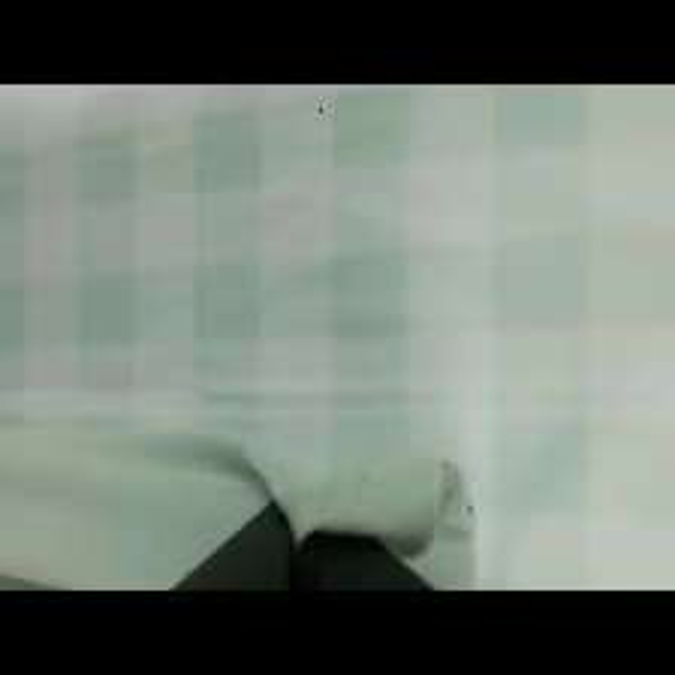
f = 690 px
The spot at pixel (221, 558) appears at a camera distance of 5.7 inches.
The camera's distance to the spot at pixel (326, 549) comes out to 6.0 inches.
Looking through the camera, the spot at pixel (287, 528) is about 6.5 inches away.
